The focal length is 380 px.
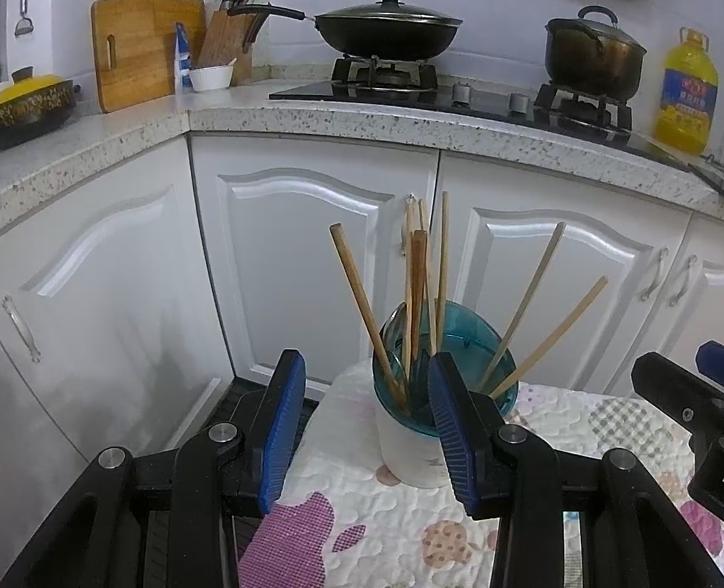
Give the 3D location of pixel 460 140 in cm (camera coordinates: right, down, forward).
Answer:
(13.6, -21.1, 48.1)

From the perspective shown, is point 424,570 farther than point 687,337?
No

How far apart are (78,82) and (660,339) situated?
142.1 centimetres

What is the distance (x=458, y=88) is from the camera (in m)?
0.547

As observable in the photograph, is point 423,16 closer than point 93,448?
No

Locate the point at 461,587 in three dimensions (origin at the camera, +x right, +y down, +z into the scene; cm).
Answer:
(8.3, 25.1, 24.4)

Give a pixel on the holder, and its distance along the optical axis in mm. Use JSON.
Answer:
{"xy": [413, 455], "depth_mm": 287}

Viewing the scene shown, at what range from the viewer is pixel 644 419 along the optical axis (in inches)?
14.59

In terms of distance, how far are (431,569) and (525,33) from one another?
115.1 centimetres

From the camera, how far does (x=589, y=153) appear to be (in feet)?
1.426

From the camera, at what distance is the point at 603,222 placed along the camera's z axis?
506 millimetres

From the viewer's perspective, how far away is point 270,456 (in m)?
0.074

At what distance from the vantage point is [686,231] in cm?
45.9

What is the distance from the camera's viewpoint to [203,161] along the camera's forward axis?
2.085 ft

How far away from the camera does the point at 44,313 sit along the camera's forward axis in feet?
1.277

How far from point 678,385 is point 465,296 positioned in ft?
1.826

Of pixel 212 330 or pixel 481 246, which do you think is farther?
pixel 212 330

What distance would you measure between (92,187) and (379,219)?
0.456 m
